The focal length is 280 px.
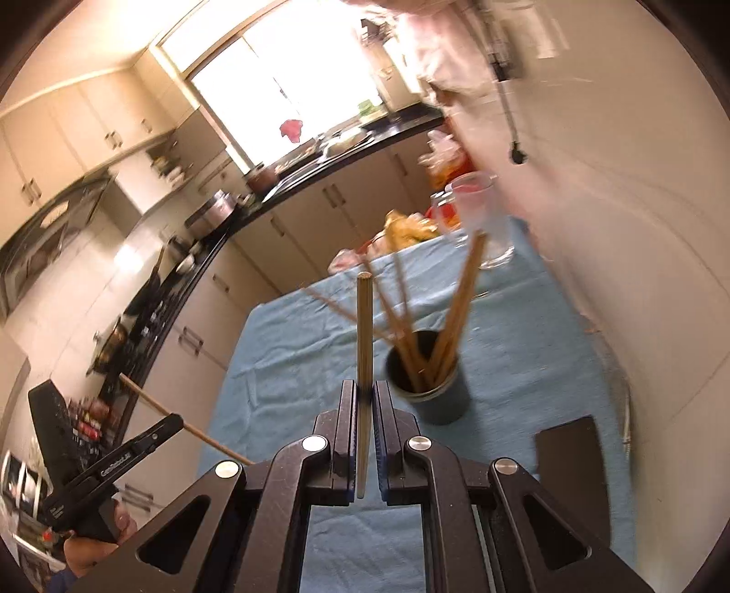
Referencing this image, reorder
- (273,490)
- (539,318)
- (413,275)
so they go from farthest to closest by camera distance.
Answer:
(413,275)
(539,318)
(273,490)

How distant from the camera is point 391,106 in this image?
1.405m

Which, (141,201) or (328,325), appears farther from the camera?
(141,201)

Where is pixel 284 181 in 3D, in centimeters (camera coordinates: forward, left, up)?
(168.0, 50.1, 89.8)

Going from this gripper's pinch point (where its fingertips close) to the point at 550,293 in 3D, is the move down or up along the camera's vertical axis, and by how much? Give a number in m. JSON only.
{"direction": "up", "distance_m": 0.069}

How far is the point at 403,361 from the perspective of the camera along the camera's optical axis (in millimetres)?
308

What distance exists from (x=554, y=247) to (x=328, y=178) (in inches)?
45.94

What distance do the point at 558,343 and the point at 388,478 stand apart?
1.139ft

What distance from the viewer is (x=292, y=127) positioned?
4.679ft

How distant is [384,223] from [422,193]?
28.2cm

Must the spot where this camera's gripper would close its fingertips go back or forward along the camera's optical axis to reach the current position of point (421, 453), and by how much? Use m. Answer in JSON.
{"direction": "back", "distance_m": 0.058}

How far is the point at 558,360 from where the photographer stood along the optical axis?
0.289 meters

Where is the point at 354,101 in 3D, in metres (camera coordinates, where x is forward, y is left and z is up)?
(1.486, 0.037, 1.436)

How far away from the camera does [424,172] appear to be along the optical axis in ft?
4.221

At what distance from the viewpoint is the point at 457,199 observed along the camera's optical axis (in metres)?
0.388

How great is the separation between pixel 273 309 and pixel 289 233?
1.023 m

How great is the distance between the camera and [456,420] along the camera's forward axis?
316 millimetres

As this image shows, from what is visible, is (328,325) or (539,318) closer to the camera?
(539,318)

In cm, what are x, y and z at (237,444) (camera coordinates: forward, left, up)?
(45.4, 23.0, -24.4)

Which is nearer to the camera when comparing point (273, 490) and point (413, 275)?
point (273, 490)

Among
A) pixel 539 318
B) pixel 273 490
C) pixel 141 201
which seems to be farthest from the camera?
pixel 141 201

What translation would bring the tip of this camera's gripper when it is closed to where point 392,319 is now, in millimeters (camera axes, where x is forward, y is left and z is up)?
(170, -34, 32)

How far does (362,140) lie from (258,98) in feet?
3.128

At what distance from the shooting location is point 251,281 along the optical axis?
5.599 ft

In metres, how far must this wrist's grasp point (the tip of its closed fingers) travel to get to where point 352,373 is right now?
0.322

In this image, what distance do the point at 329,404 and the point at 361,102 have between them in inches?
72.94

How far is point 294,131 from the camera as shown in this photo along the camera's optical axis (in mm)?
1442
